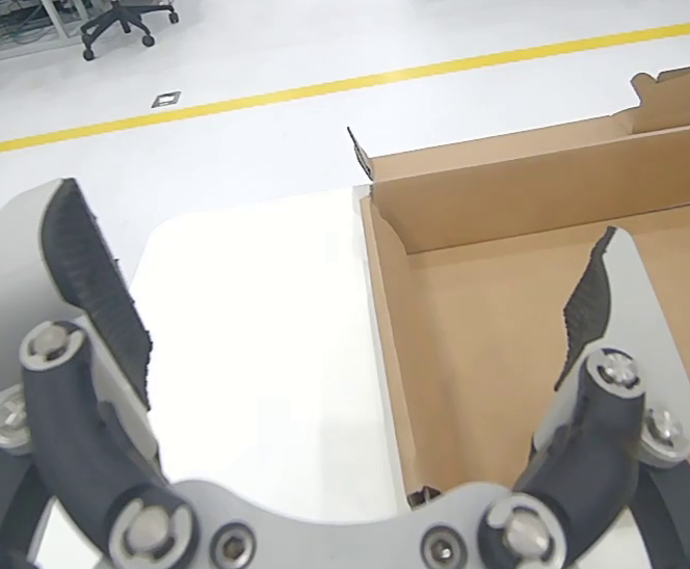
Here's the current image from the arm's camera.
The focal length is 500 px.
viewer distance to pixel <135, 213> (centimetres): 172.2
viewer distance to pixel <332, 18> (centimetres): 250.8
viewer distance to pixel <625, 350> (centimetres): 9.3
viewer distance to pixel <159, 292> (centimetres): 43.4
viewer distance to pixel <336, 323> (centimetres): 38.8
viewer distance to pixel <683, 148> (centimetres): 36.6
